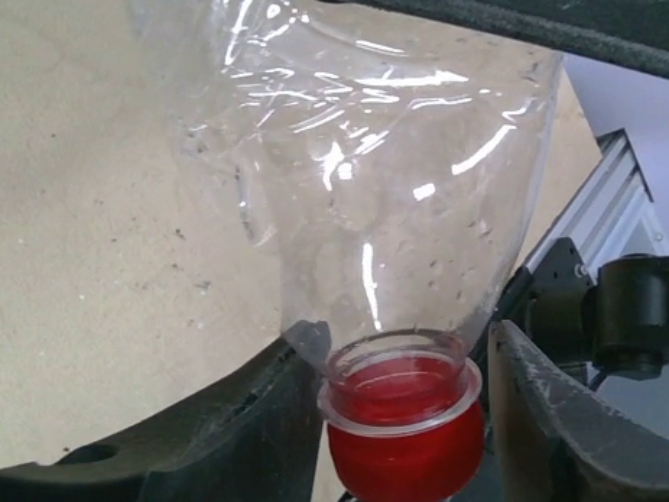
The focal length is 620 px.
is point [431, 233] nearer to camera compared to point [6, 60]
Answer:
yes
is point [418, 10] nearer to camera compared to point [85, 162]
Answer:
yes
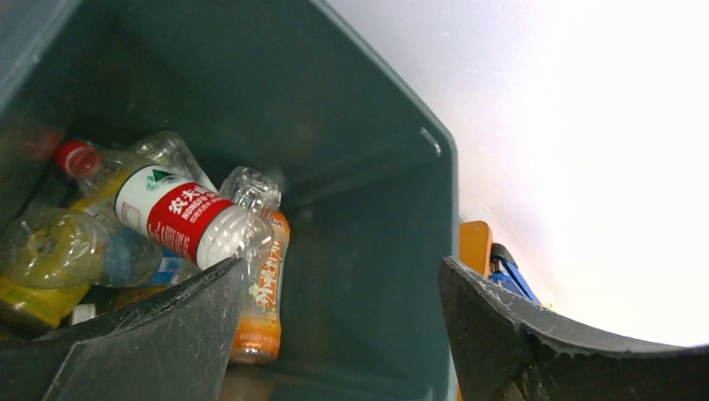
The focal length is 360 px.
is point [243, 88] nearer to camera compared to point [589, 334]
Answer:
no
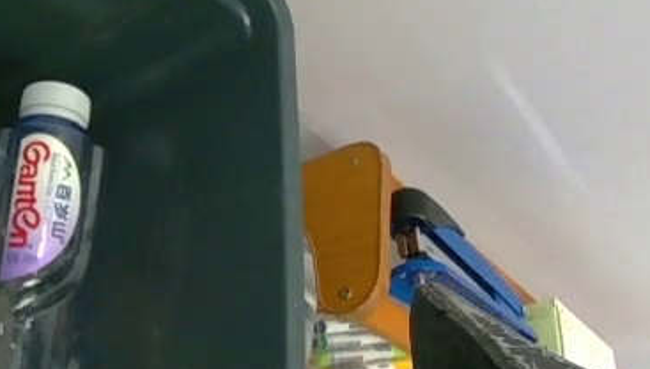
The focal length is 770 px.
is point [509, 249] nearer to camera compared to point [96, 181]
Answer:
no
